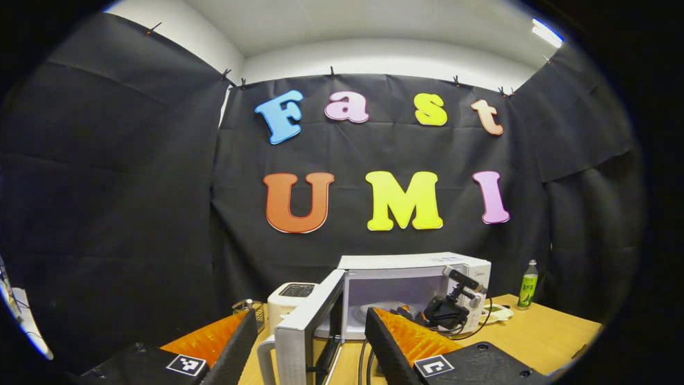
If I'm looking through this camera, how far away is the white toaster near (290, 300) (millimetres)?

The white toaster near (290, 300) sits about 423 millimetres away.

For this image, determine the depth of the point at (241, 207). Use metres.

0.869 metres.

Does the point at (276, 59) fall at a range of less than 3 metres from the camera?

Yes

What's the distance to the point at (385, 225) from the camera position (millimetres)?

About 888 millimetres from the camera.

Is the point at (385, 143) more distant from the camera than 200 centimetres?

No

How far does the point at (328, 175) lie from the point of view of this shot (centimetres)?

I'd estimate 94.6 centimetres.

